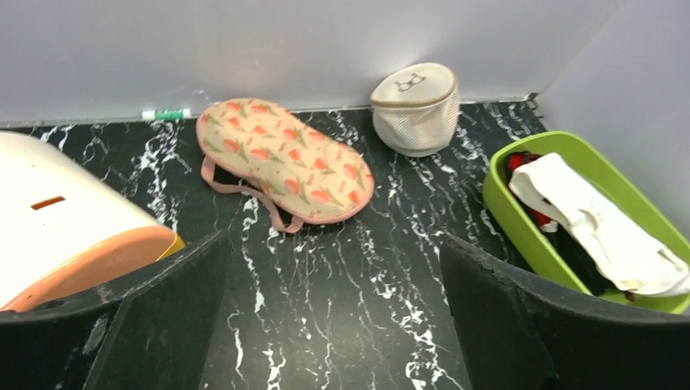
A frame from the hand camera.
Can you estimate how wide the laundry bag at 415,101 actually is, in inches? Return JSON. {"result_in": 6.5}
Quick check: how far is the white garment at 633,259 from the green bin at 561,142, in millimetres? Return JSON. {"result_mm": 268}
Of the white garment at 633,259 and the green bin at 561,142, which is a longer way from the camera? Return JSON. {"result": "green bin"}
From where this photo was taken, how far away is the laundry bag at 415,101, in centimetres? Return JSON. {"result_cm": 61.7}
